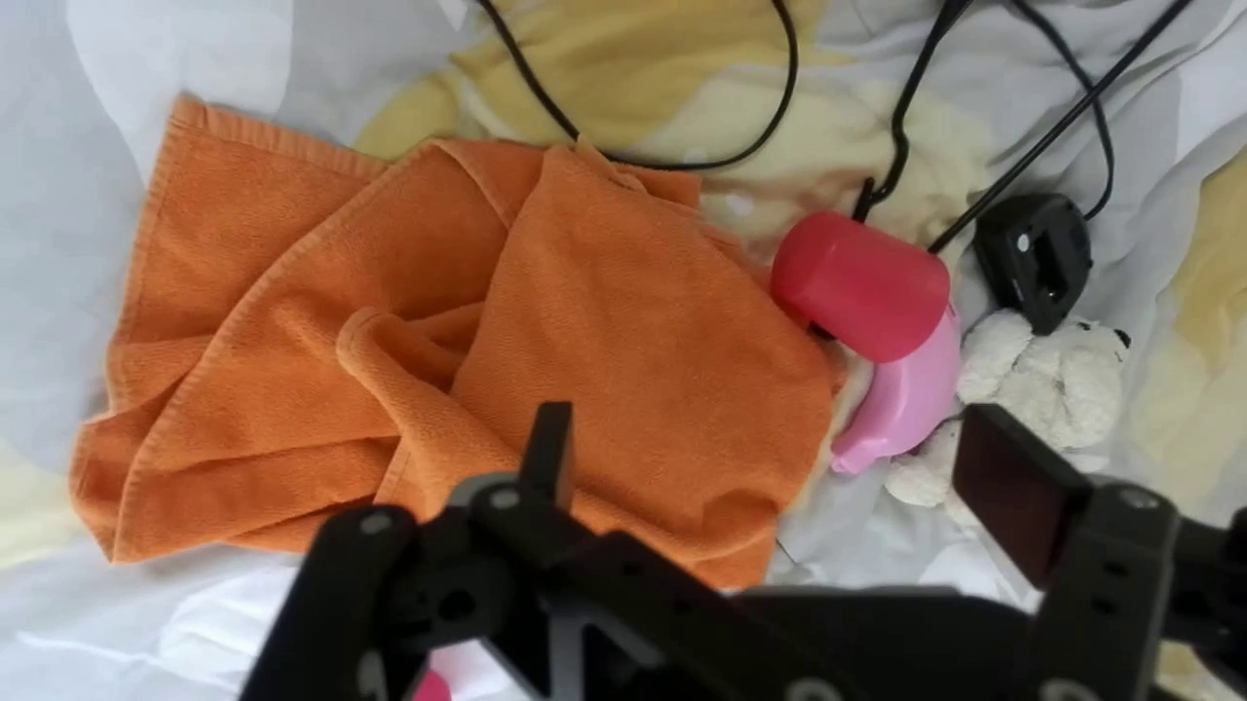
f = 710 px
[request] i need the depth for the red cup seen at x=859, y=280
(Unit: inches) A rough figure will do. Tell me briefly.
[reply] Approximately 15 inches.
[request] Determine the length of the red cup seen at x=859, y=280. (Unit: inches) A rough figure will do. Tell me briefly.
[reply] close to 4 inches
